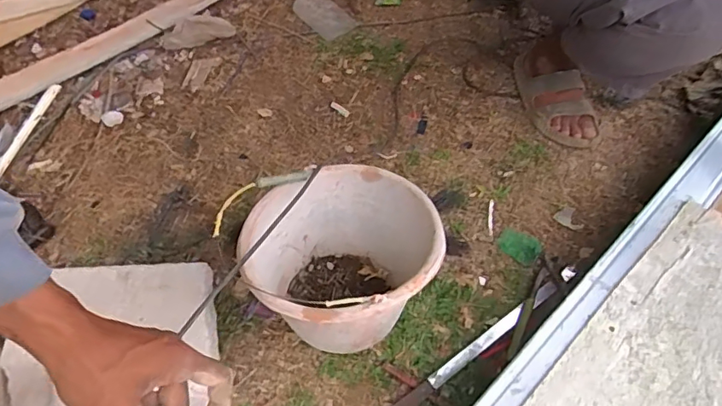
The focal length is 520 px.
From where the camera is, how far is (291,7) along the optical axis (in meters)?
1.443

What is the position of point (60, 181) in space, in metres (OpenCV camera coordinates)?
(-0.596, -0.043, 1.038)

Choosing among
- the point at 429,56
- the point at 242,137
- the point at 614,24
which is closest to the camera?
the point at 614,24

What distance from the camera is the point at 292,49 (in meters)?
1.301

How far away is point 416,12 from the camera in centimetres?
137.9

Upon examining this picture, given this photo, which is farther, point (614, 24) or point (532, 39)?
point (532, 39)

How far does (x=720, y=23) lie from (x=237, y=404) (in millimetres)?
865

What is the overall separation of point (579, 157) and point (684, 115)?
295 mm

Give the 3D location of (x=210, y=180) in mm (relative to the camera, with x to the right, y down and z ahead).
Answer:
(-300, -45, 1041)

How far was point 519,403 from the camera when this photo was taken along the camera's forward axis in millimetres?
619

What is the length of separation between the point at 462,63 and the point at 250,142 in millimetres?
527

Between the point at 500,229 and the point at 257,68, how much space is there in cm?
70.3

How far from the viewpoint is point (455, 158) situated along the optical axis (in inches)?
41.76

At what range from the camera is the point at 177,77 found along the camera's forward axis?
127.4cm

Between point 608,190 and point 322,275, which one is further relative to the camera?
point 608,190

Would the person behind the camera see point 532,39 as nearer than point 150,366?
No

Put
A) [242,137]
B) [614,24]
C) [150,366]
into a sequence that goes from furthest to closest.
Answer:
[242,137] → [614,24] → [150,366]

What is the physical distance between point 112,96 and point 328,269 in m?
0.722

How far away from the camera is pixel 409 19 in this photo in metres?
1.372

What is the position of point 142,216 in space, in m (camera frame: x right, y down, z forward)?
(-0.402, 0.024, 0.966)

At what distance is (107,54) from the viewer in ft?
4.382

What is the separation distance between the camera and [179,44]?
1.313m

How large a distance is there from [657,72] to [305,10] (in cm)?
91.8
